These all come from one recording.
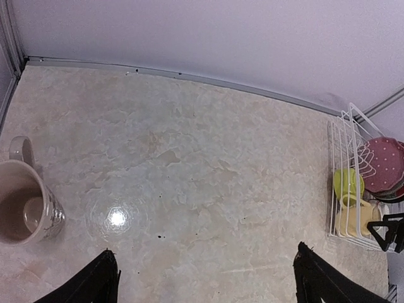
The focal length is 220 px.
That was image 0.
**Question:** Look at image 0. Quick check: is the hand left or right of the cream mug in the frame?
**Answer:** Right

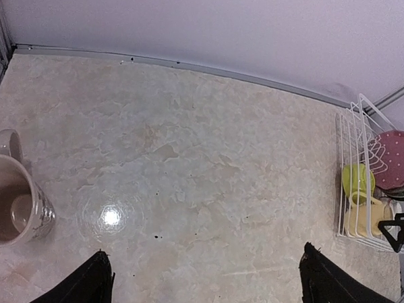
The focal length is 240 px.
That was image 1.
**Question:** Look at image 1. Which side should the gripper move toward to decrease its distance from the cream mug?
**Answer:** Left

